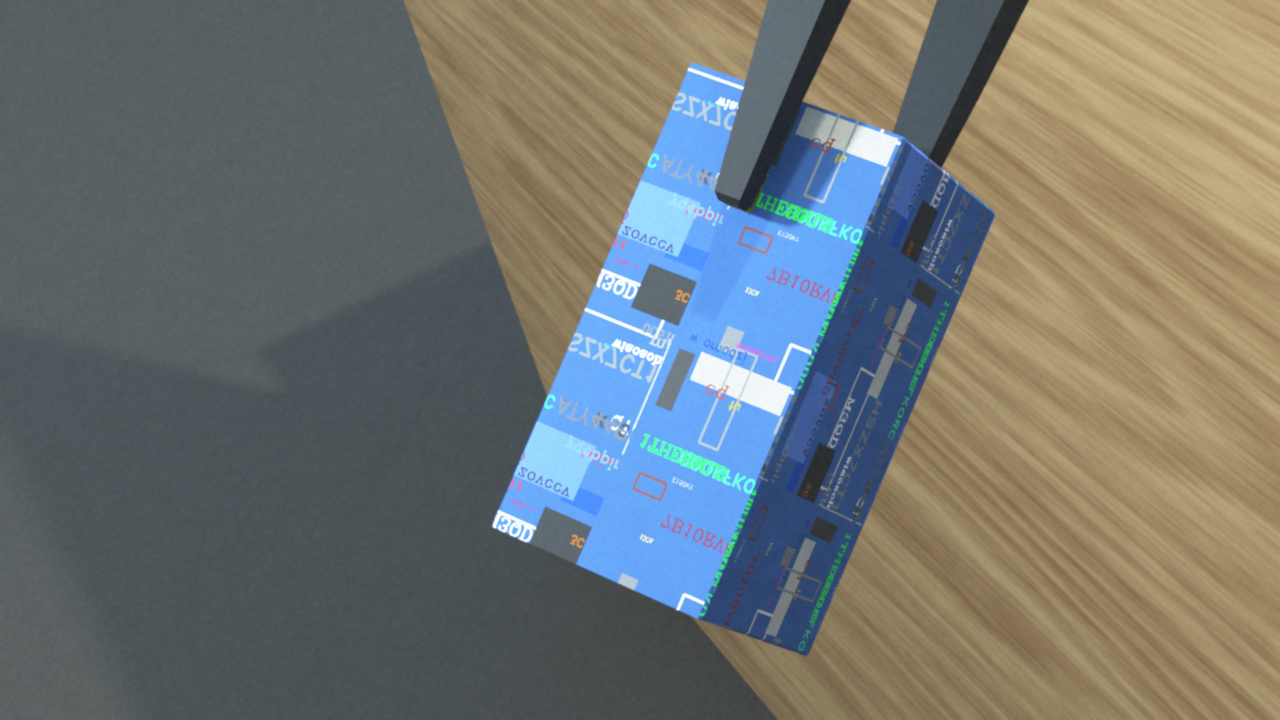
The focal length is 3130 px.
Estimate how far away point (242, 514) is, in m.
2.835
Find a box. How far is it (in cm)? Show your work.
Location: (747, 367)
Opposite edges: (648, 595), (852, 119)
Span in pixels = sqrt((852 - 648)^2 + (595 - 119)^2) = 518 px
Actual span ≈ 12.3 cm
Depth = focal length * actual span / span in pixels = 3130 * 12.3 / 518 = 74.3 cm
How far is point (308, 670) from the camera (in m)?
2.594
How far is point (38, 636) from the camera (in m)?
2.760
